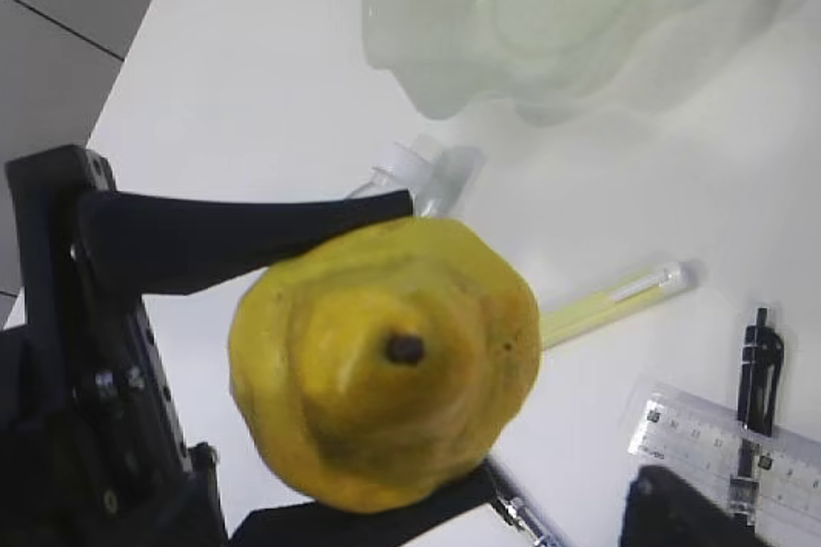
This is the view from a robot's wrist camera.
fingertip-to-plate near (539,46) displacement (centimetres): right 8.0, then up 4.2, then forward 36.4
